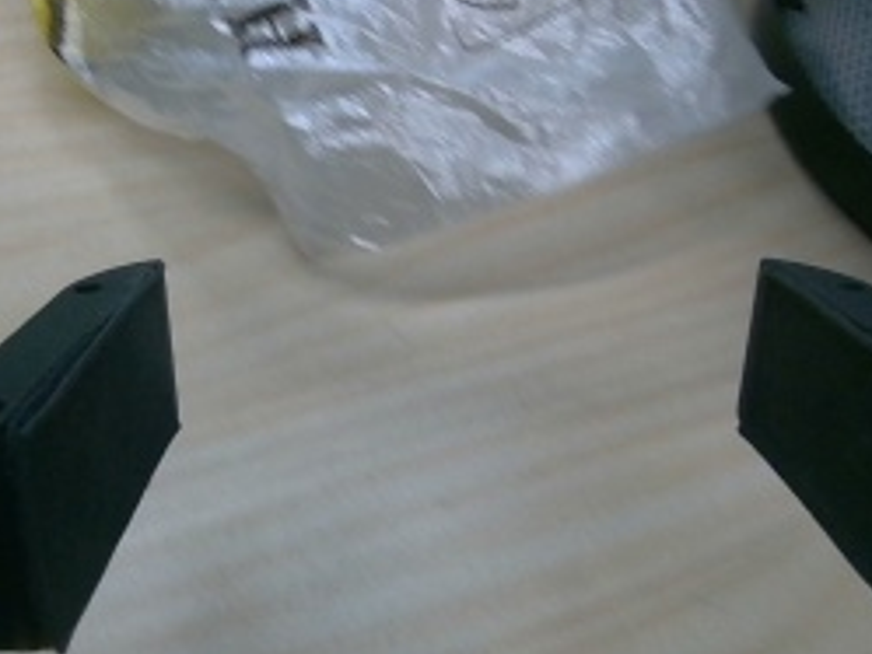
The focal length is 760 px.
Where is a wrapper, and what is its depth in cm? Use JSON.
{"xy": [397, 8], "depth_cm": 16.1}
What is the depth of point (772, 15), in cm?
21.5
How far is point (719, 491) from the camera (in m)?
0.15
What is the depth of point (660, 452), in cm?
15.3
